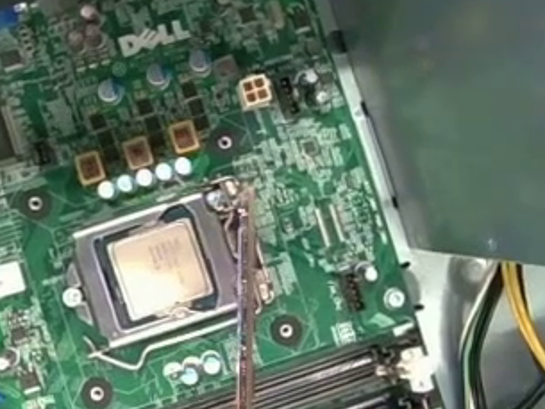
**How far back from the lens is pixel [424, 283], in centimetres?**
Depth: 29.0 cm.

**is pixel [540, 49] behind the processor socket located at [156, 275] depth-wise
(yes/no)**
no

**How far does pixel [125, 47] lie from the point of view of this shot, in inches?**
10.4 in or so.

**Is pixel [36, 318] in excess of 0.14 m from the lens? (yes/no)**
yes

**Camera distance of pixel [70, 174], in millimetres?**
Depth: 261 mm.

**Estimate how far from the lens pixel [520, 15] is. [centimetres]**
Roughly 16.2 cm from the viewpoint.

